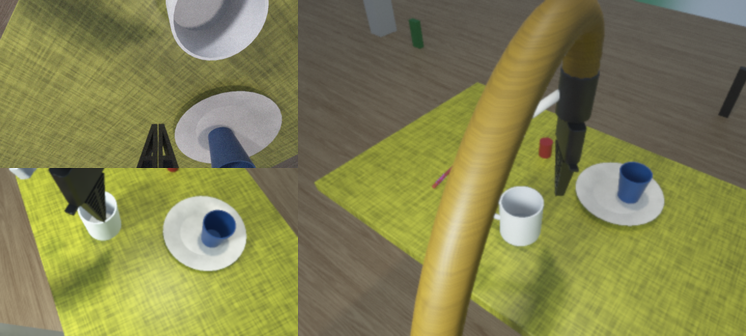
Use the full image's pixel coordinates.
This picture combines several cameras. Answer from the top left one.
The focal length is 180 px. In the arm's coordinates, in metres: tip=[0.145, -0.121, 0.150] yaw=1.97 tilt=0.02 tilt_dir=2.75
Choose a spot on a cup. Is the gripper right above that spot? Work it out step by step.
Cup: pixel (227, 153)
Going straight down, the gripper lands at: (157, 41)
Offset right in the picture ≈ 0.114 m
Offset up in the picture ≈ -0.180 m
Picture right, in the arm's axes = (cos(yaw), sin(yaw)) = (cos(1.97), sin(1.97)) = (-0.389, 0.921)
Picture up, in the arm's axes = (-sin(yaw), cos(yaw)) = (-0.921, -0.389)
Move = offset right × picture right + offset up × picture up = 0.114 × (-0.389, 0.921) + (-0.180) × (-0.921, -0.389) = (0.121, 0.175) m
New position = tip + move = (0.145, -0.121) + (0.121, 0.175) = (0.266, 0.054) m
Distance to move = √(0.121² + 0.175²) = 0.213 m
Lined up (within 0.02 m)? 0.213 ≥ 0.02, so no
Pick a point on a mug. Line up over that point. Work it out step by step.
Mug: pixel (217, 5)
Going straight down, the gripper lands at: (157, 41)
Offset right in the picture ≈ 0.083 m
Offset up in the picture ≈ 0.051 m
Picture right, in the arm's axes = (cos(yaw), sin(yaw)) = (cos(1.97), sin(1.97)) = (-0.389, 0.921)
Picture up, in the arm's axes = (-sin(yaw), cos(yaw)) = (-0.921, -0.389)
Move = offset right × picture right + offset up × picture up = 0.083 × (-0.389, 0.921) + 0.051 × (-0.921, -0.389) = (-0.079, 0.057) m
New position = tip + move = (0.145, -0.121) + (-0.079, 0.057) = (0.066, -0.064) m
Distance to move = √((-0.079)² + 0.057²) = 0.097 m
Lined up before the move (within 0.02 m)? 0.097 ≥ 0.02, so no
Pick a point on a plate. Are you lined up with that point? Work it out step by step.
Plate: pixel (232, 114)
Going straight down, the gripper lands at: (157, 41)
Offset right in the picture ≈ 0.141 m
Offset up in the picture ≈ -0.154 m
Picture right, in the arm's axes = (cos(yaw), sin(yaw)) = (cos(1.97), sin(1.97)) = (-0.389, 0.921)
Picture up, in the arm's axes = (-sin(yaw), cos(yaw)) = (-0.921, -0.389)
Move = offset right × picture right + offset up × picture up = 0.141 × (-0.389, 0.921) + (-0.154) × (-0.921, -0.389) = (0.087, 0.190) m
New position = tip + move = (0.145, -0.121) + (0.087, 0.190) = (0.232, 0.069) m
Distance to move = √(0.087² + 0.190²) = 0.209 m
Lined up (within 0.02 m)? 0.209 ≥ 0.02, so no
